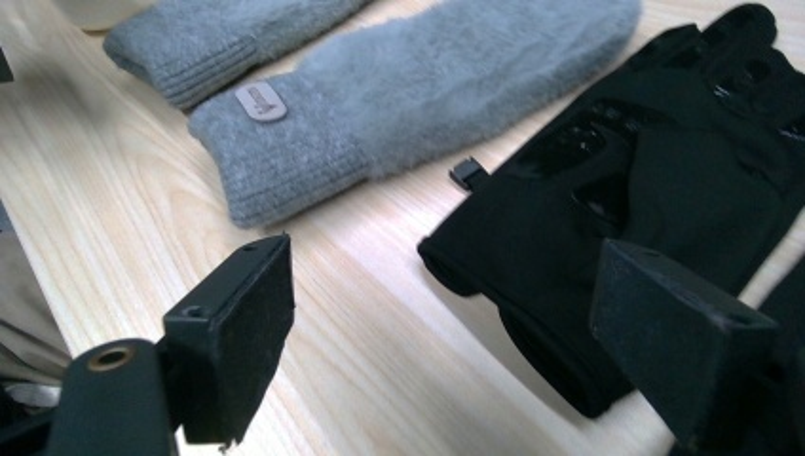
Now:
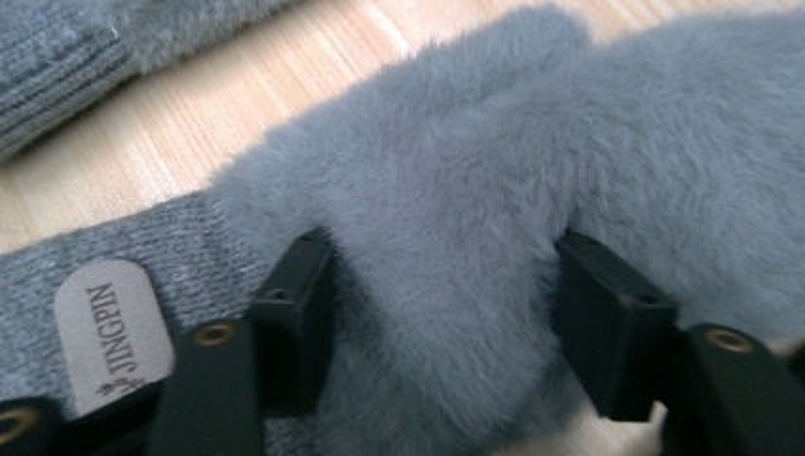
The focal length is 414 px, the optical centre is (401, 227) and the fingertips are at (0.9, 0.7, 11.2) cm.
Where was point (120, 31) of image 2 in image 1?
[255, 36]
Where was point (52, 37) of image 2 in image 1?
[227, 39]
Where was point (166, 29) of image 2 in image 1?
[274, 35]
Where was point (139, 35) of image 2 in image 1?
[263, 38]
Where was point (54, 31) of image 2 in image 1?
[228, 37]
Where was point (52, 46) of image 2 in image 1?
[227, 43]
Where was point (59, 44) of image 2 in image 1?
[230, 42]
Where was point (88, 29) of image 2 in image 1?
[242, 36]
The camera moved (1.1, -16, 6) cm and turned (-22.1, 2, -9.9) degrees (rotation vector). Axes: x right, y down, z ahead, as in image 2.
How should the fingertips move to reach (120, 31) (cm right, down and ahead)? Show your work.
In image 1: (255, 36)
Lens distortion: small
With the camera's turn undone = (255, 36) rotated by (22.1, -2, 9.9) degrees = (249, -257)
Parallax in y = -257 - 31 = -288 px
Pixels from centre = -257 - 227 = -484 px
Depth = (focal length * move down - pixels from centre * move ahead) / parallax = (414 * (-16) - (-484) * 6) / (-288) = (-6624 - (-2904)) / (-288) = -3720 / (-288) = 12.9 cm
Right of the camera ≈ -8.9 cm
Down from the camera ≈ -6.2 cm
Offset = (right, down, depth) - fingertips = (-8.9, -6.2, 12.9) - (0.9, 0.7, 11.2) = (-9.8, -6.9, 1.7) cm
Is that point where the fingertips would close? no
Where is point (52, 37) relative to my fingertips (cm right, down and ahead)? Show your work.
In image 1: (227, 39)
Lens distortion: small
With the camera's turn undone = (227, 39) rotated by (22.1, -2, 9.9) degrees = (210, -261)
Parallax in y = -261 - 37 = -298 px
Pixels from centre = -261 - 227 = -488 px
Depth = (focal length * move down - pixels from centre * move ahead) / parallax = (414 * (-16) - (-488) * 6) / (-298) = (-6624 - (-2928)) / (-298) = -3696 / (-298) = 12.4 cm
Right of the camera ≈ -10.6 cm
Down from the camera ≈ -5.8 cm
Offset = (right, down, depth) - fingertips = (-10.6, -5.8, 12.4) - (0.9, 0.7, 11.2) = (-11.5, -6.5, 1.2) cm
Is that point where the fingertips would close? no
